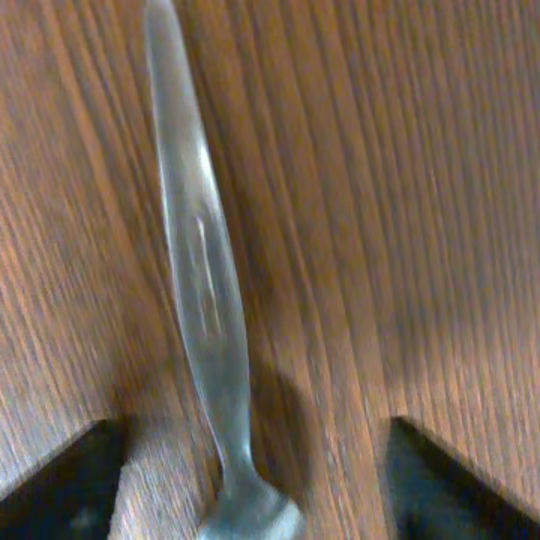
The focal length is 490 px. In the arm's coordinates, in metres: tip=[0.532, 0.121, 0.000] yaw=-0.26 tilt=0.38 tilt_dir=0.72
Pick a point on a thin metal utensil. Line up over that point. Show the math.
Thin metal utensil: at (255, 515)
Spot straight below the gripper: (242, 425)
Gap right in the picture: about 0.003 m
Gap up in the picture: about -0.021 m
Picture right, in the arm's axes = (cos(yaw), sin(yaw)) = (cos(-0.26), sin(-0.26)) = (0.966, -0.257)
Picture up, in the arm's axes = (-sin(yaw), cos(yaw)) = (0.257, 0.966)
Move = gap right * picture right + gap up * picture up = 0.003 * (0.966, -0.257) + (-0.021) * (0.257, 0.966) = (-0.002, -0.021) m
Target = tip + move = (0.532, 0.121) + (-0.002, -0.021) = (0.530, 0.100) m
Length of the move = sqrt((-0.002)^2 + (-0.021)^2) = 0.021 m
Lined up before moving (within 0.02 m)? 0.021 >= 0.02, so no
